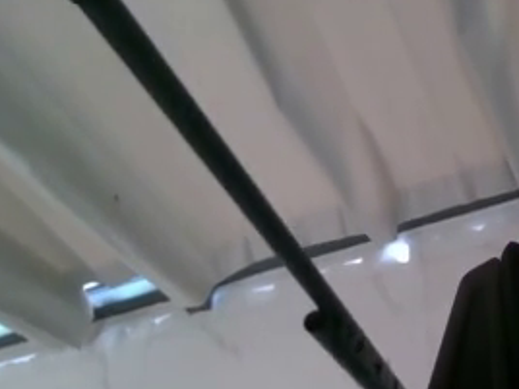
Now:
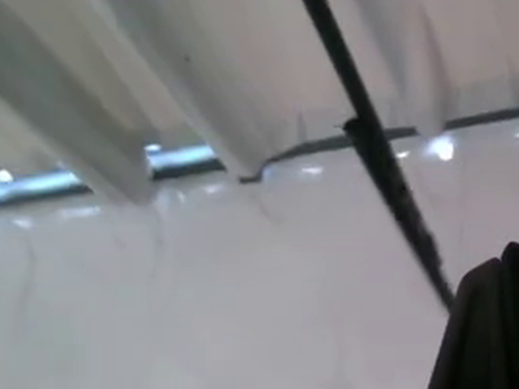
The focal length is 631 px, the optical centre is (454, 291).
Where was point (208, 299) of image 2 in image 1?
out of view
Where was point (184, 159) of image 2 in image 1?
[126, 294]
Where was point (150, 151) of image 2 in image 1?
[89, 289]
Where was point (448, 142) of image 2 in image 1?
[403, 243]
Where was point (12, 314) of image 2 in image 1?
out of view
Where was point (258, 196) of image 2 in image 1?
[209, 324]
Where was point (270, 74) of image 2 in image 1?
[207, 200]
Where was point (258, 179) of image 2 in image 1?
[207, 305]
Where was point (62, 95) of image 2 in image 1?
out of view
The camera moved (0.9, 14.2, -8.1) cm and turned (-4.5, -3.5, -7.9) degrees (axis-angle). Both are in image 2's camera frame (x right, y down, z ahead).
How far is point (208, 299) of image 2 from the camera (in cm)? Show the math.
Match in image 1: out of view, so can't triangulate
Depth ≈ 160.7 cm
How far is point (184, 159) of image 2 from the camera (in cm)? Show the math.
Match in image 1: (126, 294)
Lens distortion: small
With the camera's turn undone = (126, 294) rotated by (4.5, 3.5, 7.9) degrees = (178, 204)
Disparity in y = 204 − 159 = 45 px
Pixels from centre = 204 − 291 = -87 px
Depth = (focal length × move down − pixels from centre × move ahead) / disparity = (631 × 14.2 − (-87) × (-8.1)) / 45 = (8960.2 − 704.7) / 45 = 8255.5 / 45 = 183.5 cm
